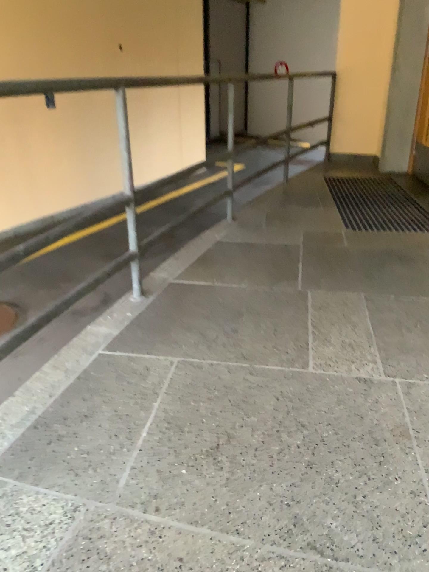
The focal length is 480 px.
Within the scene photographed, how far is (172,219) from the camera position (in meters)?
2.50

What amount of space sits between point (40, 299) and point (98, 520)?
3.63 meters

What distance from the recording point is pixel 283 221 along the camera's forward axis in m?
3.35

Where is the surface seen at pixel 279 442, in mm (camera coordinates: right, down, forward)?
(184, 455, 1338)

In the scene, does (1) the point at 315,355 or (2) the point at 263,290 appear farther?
(2) the point at 263,290

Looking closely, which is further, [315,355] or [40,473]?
[315,355]

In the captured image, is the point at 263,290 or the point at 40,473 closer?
the point at 40,473

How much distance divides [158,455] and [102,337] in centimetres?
69

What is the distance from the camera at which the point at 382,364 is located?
1.69 m

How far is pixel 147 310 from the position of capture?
2.08m

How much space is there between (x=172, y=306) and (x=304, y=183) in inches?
98.4

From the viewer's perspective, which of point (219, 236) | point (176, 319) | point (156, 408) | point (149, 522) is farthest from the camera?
point (219, 236)

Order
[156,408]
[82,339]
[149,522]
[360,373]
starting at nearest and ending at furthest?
[149,522] < [156,408] < [360,373] < [82,339]

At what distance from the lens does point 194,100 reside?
8.15ft

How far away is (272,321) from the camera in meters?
1.98

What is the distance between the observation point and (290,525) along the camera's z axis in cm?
109

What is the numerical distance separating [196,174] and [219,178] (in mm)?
345

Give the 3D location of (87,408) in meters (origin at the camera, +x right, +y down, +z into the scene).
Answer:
(-0.39, 0.40, 1.49)

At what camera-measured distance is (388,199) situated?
154 inches

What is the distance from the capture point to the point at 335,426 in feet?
4.58

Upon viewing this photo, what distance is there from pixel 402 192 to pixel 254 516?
3584mm

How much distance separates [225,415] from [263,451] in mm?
183

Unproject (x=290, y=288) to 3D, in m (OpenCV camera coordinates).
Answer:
(0.37, 0.04, 2.29)
